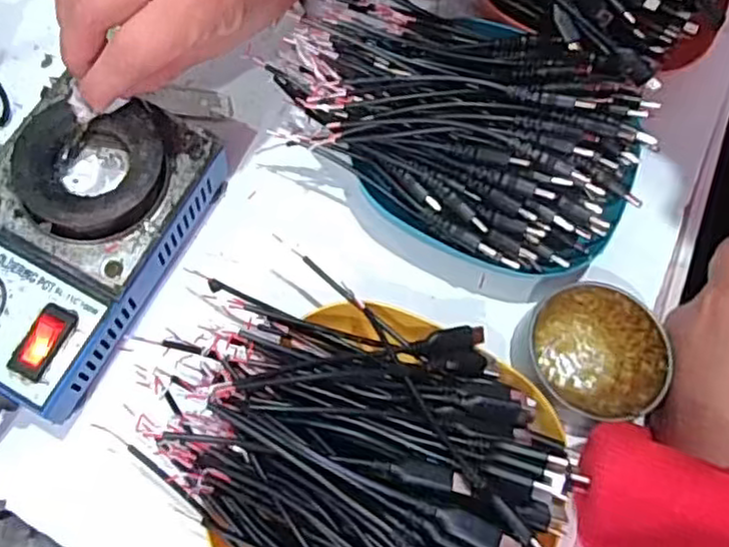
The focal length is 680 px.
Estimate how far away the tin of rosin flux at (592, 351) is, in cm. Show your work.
Endpoints: (529, 350), (670, 351)
True size ≈ 6.8 cm
Size in pixels = √((670 - 529)² + (351 - 350)²) = 141 px
Distance from the camera = focal length × true size / size in pixels = 680 × 6.8 / 141 = 32.8 cm
